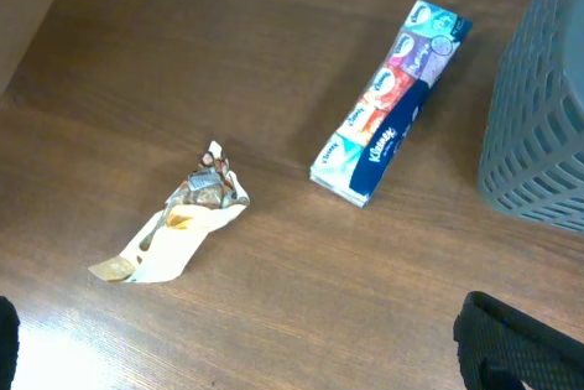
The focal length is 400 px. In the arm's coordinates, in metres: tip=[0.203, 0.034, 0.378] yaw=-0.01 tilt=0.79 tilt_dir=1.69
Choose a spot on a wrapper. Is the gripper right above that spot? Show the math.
Wrapper: pixel (209, 199)
Going straight down, the gripper lands at: (295, 315)
Gap right in the picture ~ -0.091 m
Gap up in the picture ~ 0.121 m
Picture right, in the arm's axes = (cos(yaw), sin(yaw)) = (cos(-0.01), sin(-0.01)) = (1.000, -0.010)
Picture up, in the arm's axes = (-sin(yaw), cos(yaw)) = (0.010, 1.000)
Move = gap right * picture right + gap up * picture up = -0.091 * (1.000, -0.010) + 0.121 * (0.010, 1.000) = (-0.090, 0.122) m
New position = tip + move = (0.203, 0.034) + (-0.090, 0.122) = (0.113, 0.156) m
Distance to move = sqrt((-0.090)**2 + 0.122**2) = 0.152 m
Lined up (within 0.02 m)? 0.152 >= 0.02, so no
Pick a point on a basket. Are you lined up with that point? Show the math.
Basket: pixel (564, 176)
Going straight down, the gripper lands at: (295, 315)
Gap right in the picture ~ 0.204 m
Gap up in the picture ~ 0.098 m
Picture right, in the arm's axes = (cos(yaw), sin(yaw)) = (cos(-0.01), sin(-0.01)) = (1.000, -0.010)
Picture up, in the arm's axes = (-sin(yaw), cos(yaw)) = (0.010, 1.000)
Move = gap right * picture right + gap up * picture up = 0.204 * (1.000, -0.010) + 0.098 * (0.010, 1.000) = (0.205, 0.096) m
New position = tip + move = (0.203, 0.034) + (0.205, 0.096) = (0.408, 0.130) m
Distance to move = sqrt(0.205**2 + 0.096**2) = 0.226 m
Lined up (within 0.02 m)? 0.226 >= 0.02, so no
